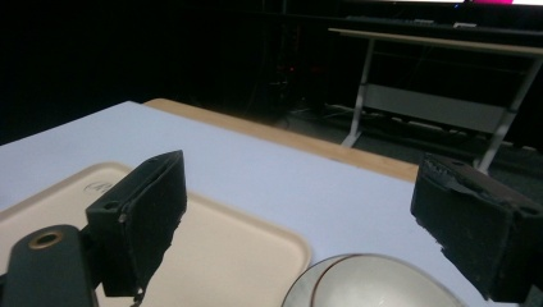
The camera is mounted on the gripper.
Work out how far the surface at (128,114) is from the camera's viewpoint. I need it in cm. Use a full sentence. Answer: The surface at (128,114) appears at a camera distance of 64.6 cm.
What's the depth of the surface at (281,50) in this frame? I need it in cm. Use a full sentence. Answer: The surface at (281,50) sits 214.5 cm from the camera.
I want to know how far the surface at (355,160) is from the camera. I need it in cm. Use a full sentence. Answer: From where the picture was taken, the surface at (355,160) is about 54.9 cm away.
Which one is deeper in the image, the surface at (260,209) or the surface at (491,119)? Use a full sentence. Answer: Between the surface at (260,209) and the surface at (491,119), the one that lies farther from the camera is the surface at (491,119).
how far is it the surface at (281,50) to the surface at (491,119)
I need it in cm. Use a full sentence. Answer: As the crow flies, the surface at (281,50) to the surface at (491,119) is 142.6 cm.
How far is the surface at (286,42) from where the picture was taken? I need it in cm. Use a full sentence. Answer: The distance between the lens and the surface at (286,42) is 216.2 cm.
Can you tell how far the surface at (128,102) is from the camera? I need it in cm. Use a full sentence. Answer: The distance between the camera and the surface at (128,102) comes out to 70.4 cm.
